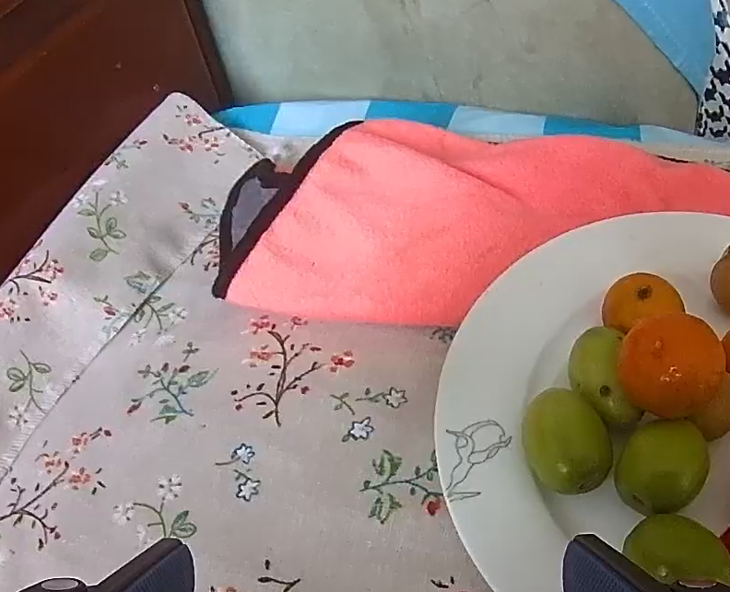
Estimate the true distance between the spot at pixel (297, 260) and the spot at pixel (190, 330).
64 millimetres.

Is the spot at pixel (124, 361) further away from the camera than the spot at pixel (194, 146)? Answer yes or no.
No.

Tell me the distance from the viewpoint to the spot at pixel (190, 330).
310 millimetres.

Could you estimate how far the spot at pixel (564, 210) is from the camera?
290 millimetres.

